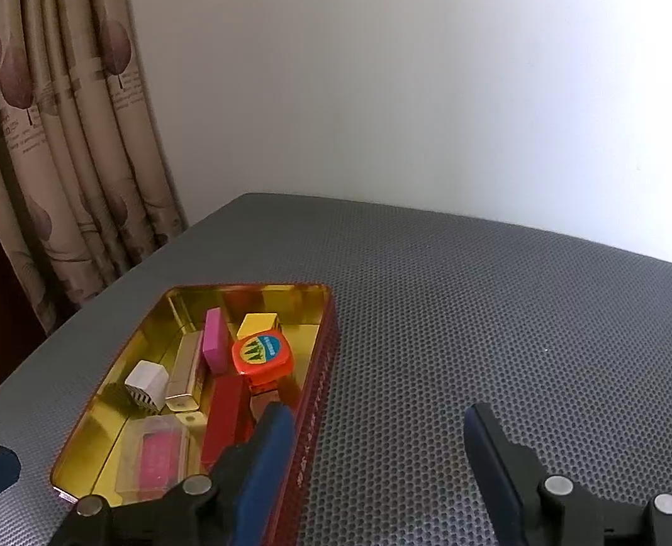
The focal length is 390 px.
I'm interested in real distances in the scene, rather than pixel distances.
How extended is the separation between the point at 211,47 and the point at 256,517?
2.371 ft

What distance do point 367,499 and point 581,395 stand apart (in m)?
0.18

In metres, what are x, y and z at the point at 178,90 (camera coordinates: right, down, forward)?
(-0.332, -0.377, 0.684)

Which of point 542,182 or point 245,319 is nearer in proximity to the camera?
point 245,319

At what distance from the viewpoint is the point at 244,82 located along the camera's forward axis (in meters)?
0.59

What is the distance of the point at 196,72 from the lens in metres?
0.64

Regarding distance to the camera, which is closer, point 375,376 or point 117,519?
point 117,519

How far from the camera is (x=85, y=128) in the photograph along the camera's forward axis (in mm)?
669

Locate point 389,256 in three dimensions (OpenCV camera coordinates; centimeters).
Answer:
(6.2, -1.9, 44.6)

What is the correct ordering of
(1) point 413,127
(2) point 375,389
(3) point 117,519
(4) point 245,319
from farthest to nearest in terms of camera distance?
(1) point 413,127 > (4) point 245,319 > (2) point 375,389 > (3) point 117,519

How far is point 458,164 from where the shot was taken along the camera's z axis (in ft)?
1.58

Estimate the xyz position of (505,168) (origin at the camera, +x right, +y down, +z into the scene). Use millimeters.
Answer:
(214, -137, 449)

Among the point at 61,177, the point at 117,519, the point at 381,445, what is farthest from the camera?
the point at 61,177

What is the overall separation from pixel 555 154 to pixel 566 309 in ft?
0.67

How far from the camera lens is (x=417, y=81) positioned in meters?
0.45

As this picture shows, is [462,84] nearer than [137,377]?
No

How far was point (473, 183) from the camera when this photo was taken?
485mm

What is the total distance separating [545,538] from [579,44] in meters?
0.47

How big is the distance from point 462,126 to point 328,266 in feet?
0.81

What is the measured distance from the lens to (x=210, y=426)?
23.4cm

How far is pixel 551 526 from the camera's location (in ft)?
0.18

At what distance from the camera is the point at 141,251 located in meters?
0.84

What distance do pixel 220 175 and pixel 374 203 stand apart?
35.4cm
